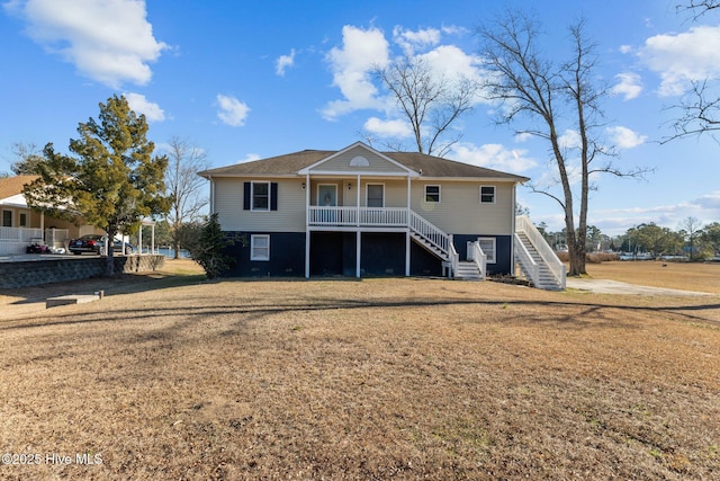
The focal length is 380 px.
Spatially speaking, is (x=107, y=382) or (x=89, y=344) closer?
(x=107, y=382)

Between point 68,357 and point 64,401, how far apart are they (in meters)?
1.70

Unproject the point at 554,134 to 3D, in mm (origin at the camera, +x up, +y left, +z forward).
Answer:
(6894, -12652, 24906)

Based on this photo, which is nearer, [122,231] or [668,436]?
[668,436]

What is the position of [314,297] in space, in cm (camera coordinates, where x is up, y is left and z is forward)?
(-156, 124, 1038)

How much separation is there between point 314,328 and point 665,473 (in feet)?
16.3

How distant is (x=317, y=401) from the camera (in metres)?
3.83

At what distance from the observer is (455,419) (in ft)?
11.4

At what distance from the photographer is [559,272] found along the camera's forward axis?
15398 mm

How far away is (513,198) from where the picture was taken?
18453 mm

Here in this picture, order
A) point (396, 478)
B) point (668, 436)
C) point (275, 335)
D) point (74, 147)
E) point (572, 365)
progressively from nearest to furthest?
1. point (396, 478)
2. point (668, 436)
3. point (572, 365)
4. point (275, 335)
5. point (74, 147)

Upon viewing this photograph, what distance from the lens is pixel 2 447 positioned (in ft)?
9.95

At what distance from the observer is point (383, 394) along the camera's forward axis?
13.1ft

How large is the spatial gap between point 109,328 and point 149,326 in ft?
2.15

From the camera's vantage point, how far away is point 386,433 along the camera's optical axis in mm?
3236

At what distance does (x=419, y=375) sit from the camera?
4.54 meters

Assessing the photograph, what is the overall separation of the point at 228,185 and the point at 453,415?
644 inches

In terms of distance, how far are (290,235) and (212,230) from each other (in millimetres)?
3459

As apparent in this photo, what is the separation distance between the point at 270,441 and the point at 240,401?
2.78 feet

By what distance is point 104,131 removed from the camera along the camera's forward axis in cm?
1784

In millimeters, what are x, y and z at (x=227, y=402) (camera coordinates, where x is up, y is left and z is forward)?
(-1613, 1317, 3805)

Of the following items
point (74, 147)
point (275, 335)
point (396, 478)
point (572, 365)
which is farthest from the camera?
point (74, 147)
